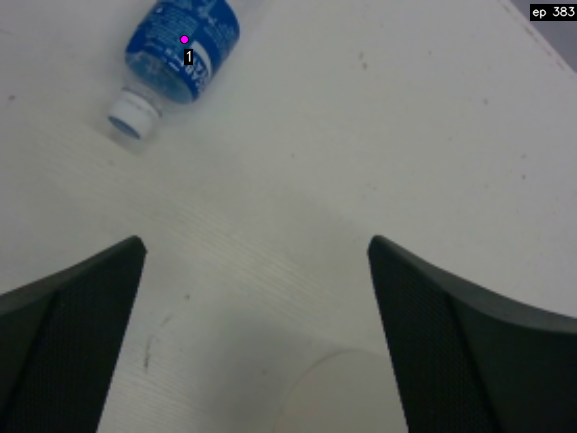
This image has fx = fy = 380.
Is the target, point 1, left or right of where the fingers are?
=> Left.
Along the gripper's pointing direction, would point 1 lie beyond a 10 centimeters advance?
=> Yes.
